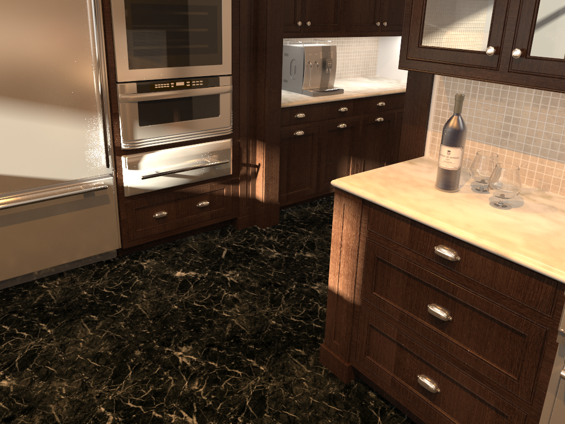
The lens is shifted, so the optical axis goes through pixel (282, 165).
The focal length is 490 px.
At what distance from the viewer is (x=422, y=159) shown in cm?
229

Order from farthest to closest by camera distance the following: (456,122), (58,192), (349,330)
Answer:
(58,192) → (349,330) → (456,122)

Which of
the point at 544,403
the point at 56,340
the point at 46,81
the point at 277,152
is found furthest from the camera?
the point at 277,152

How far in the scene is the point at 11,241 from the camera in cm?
263

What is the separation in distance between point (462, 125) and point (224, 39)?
178cm

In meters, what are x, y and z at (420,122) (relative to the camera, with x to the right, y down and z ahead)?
(0.66, -0.21, 2.35)

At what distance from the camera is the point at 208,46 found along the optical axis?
3.04 m

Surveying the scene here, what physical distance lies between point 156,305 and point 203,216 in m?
0.83

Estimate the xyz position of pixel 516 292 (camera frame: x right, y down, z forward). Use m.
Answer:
(0.70, 0.38, 1.46)

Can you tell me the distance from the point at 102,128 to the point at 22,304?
1.04 metres

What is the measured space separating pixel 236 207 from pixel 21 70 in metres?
1.66

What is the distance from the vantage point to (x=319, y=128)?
381 centimetres

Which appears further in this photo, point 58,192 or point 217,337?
point 58,192

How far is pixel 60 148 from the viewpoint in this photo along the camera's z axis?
2.66 metres

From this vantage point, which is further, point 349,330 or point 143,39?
point 143,39

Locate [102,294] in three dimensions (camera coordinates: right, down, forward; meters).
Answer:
(-1.01, 0.72, 2.75)

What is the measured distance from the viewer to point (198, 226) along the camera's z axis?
3368mm

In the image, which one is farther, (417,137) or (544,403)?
(417,137)

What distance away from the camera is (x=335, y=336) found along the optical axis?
2178 mm

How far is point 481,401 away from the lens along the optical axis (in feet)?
5.37

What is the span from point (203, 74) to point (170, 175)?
674 mm

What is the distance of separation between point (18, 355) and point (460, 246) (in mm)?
2020

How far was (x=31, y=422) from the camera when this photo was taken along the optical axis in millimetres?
1904
